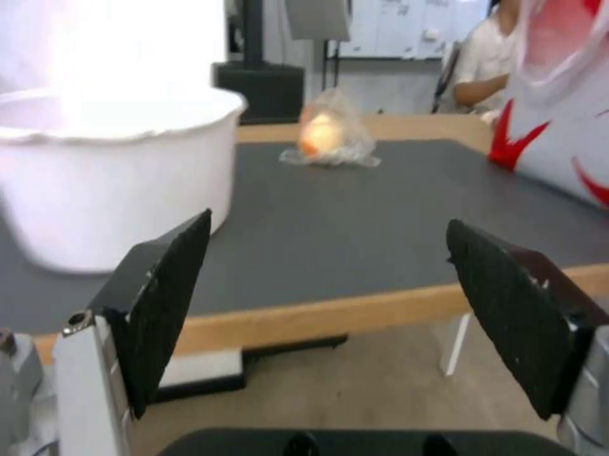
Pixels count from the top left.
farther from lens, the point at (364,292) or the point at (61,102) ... the point at (61,102)
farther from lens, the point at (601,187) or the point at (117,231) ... the point at (601,187)
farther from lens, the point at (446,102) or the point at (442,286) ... the point at (446,102)
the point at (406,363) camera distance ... 126.0 cm
